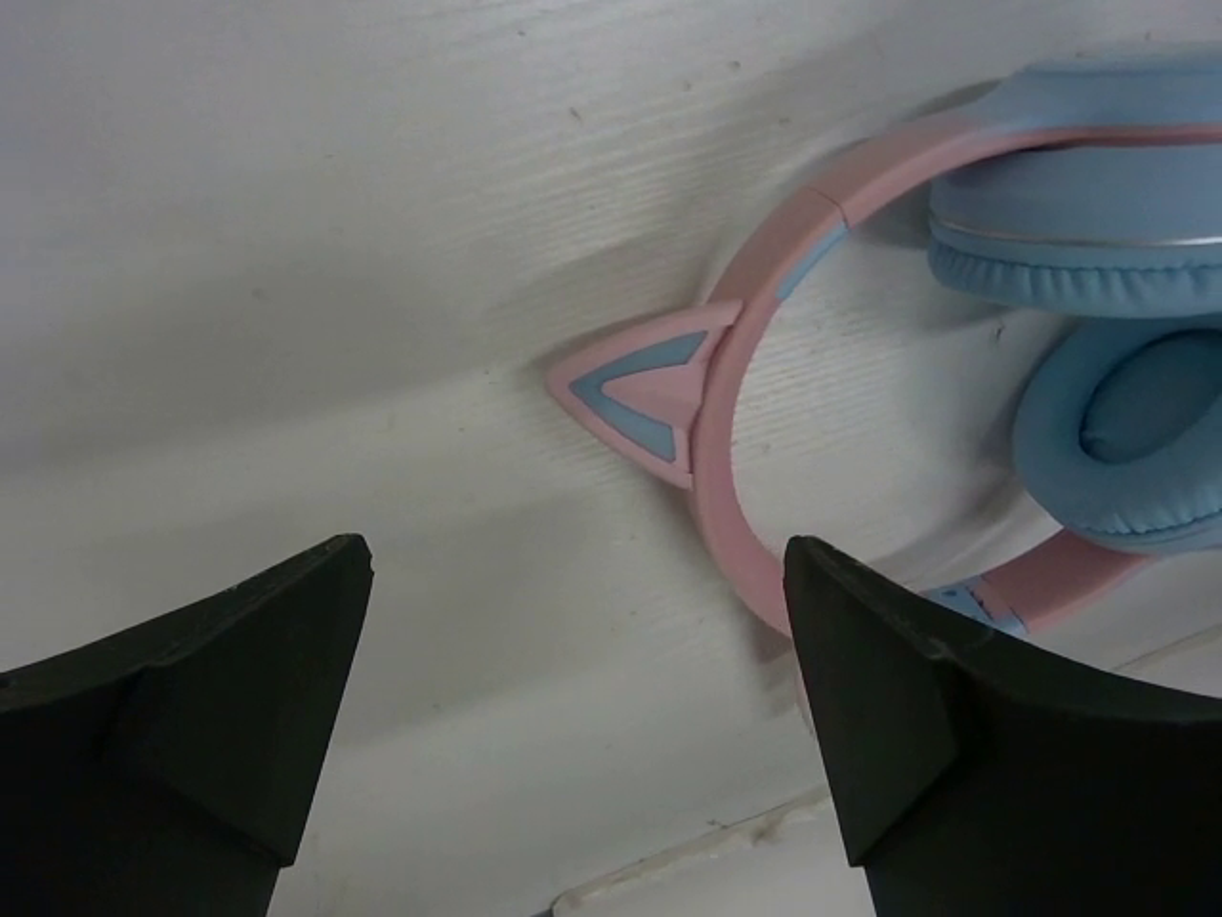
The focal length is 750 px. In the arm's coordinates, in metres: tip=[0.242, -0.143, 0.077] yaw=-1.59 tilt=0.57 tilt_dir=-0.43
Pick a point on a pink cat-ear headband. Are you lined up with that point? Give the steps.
Pink cat-ear headband: at (655, 386)
Spot straight below the gripper: (532, 433)
Error right in the image ≈ 0.029 m
Error up in the image ≈ 0.020 m
Image right, in the arm's axes = (cos(yaw), sin(yaw)) = (cos(-1.59), sin(-1.59)) = (-0.019, -1.000)
Image up, in the arm's axes = (-sin(yaw), cos(yaw)) = (1.000, -0.019)
Move = error right * image right + error up * image up = 0.029 * (-0.019, -1.000) + 0.020 * (1.000, -0.019) = (0.019, -0.029) m
Goal = tip + move = (0.242, -0.143) + (0.019, -0.029) = (0.261, -0.172) m
Distance to move = sqrt(0.019^2 + (-0.029)^2) = 0.035 m
Lined up (within 0.02 m)? 0.035 >= 0.02, so no
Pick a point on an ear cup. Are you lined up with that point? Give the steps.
Ear cup: at (1075, 230)
Spot straight below the gripper: (532, 433)
Error right in the image ≈ 0.116 m
Error up in the image ≈ 0.058 m
Image right, in the arm's axes = (cos(yaw), sin(yaw)) = (cos(-1.59), sin(-1.59)) = (-0.019, -1.000)
Image up, in the arm's axes = (-sin(yaw), cos(yaw)) = (1.000, -0.019)
Move = error right * image right + error up * image up = 0.116 * (-0.019, -1.000) + 0.058 * (1.000, -0.019) = (0.056, -0.117) m
Goal = tip + move = (0.242, -0.143) + (0.056, -0.117) = (0.298, -0.260) m
Distance to move = sqrt(0.056^2 + (-0.117)^2) = 0.130 m
Lined up (within 0.02 m)? 0.130 >= 0.02, so no
